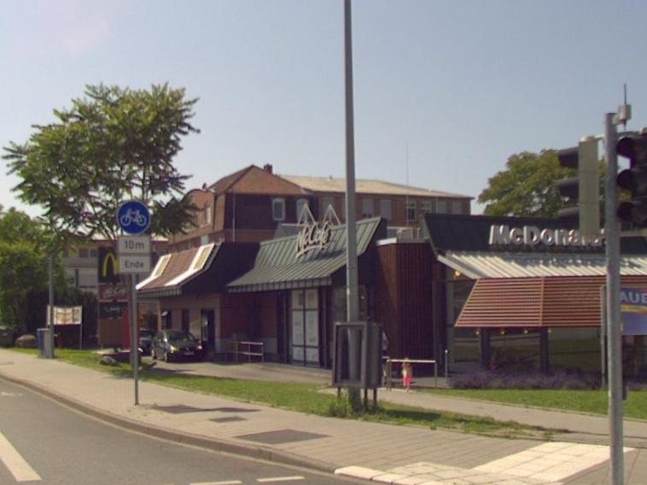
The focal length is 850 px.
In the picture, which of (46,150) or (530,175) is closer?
(46,150)

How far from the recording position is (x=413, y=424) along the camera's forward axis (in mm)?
11060

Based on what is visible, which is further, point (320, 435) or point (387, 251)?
point (387, 251)

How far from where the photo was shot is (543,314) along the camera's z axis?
24954 mm

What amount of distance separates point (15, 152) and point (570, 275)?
55.3 ft

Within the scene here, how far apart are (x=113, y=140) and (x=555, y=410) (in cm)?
1487

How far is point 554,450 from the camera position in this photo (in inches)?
362

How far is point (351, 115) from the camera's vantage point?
12.6 m

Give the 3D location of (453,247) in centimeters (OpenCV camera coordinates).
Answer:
(428, 19, 2920)

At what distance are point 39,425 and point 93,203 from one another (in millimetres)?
13031

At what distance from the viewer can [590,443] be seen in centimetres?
955

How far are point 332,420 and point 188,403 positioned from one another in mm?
3734

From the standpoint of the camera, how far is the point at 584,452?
9.09 meters

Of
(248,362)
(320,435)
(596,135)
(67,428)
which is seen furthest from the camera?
(248,362)

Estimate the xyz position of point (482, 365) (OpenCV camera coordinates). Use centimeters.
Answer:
(535, 410, 2954)

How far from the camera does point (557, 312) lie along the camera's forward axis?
25.0m

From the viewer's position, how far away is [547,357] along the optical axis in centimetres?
2594

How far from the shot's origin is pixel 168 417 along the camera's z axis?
12353 millimetres

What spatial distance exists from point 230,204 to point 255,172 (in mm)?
6395

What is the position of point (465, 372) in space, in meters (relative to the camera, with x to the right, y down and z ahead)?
(4.14, 3.74, 25.56)

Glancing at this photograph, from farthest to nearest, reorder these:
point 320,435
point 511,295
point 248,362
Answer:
point 248,362
point 511,295
point 320,435

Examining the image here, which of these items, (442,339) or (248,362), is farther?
(248,362)

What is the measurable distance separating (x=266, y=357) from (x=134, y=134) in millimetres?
16809
